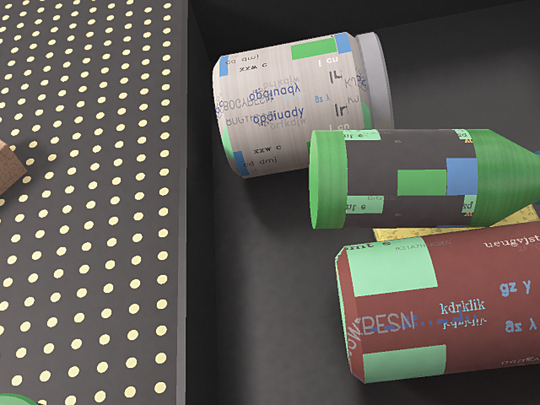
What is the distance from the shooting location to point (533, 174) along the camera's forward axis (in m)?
0.352

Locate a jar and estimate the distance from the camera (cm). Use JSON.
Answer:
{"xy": [480, 298], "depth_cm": 32.4}

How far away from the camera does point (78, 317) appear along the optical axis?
0.455 meters

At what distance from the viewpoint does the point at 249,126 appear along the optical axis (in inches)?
17.04

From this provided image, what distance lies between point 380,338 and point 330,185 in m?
0.081

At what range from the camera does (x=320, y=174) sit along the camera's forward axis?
0.339 metres

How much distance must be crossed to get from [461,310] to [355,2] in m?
0.314

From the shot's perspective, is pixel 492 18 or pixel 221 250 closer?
pixel 221 250

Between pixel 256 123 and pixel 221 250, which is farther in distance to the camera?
pixel 221 250

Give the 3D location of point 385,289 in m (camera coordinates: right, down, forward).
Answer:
(0.057, 0.043, 0.330)

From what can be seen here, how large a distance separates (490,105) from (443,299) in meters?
0.225

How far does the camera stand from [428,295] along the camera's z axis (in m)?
0.326

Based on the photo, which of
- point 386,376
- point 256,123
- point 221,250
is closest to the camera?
point 386,376

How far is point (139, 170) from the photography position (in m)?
0.528

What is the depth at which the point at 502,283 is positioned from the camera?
32.5 centimetres

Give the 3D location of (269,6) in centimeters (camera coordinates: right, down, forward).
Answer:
(0.0, -16.2, 54.5)

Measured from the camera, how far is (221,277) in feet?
1.477

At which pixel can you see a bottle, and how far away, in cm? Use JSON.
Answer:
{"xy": [429, 178], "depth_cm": 34.0}

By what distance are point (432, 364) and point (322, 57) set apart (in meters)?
0.207
